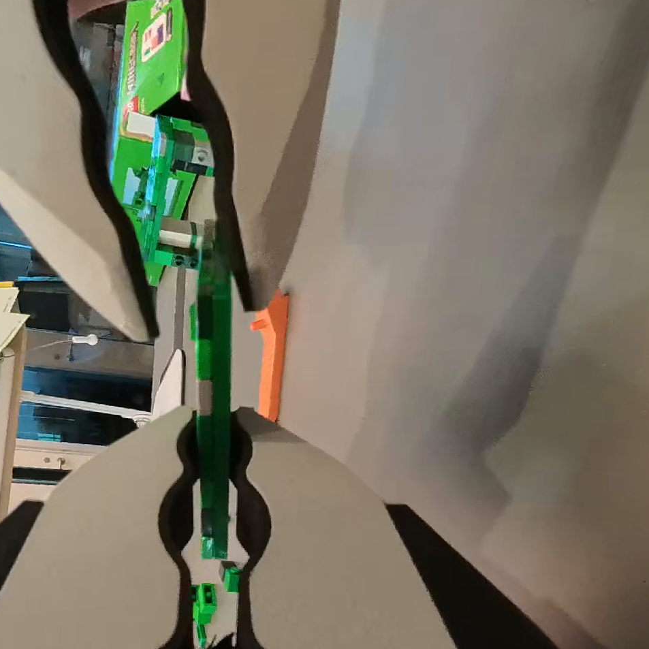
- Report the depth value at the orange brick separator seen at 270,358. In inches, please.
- Depth: 10.3 in.
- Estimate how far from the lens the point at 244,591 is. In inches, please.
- It's 2.8 in away.
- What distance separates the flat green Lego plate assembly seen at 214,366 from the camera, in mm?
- Close to 102 mm.
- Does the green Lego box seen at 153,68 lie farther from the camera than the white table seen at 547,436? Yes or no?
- Yes.
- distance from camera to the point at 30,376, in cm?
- Estimated at 386.1 cm.
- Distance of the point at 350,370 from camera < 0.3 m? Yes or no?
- Yes.
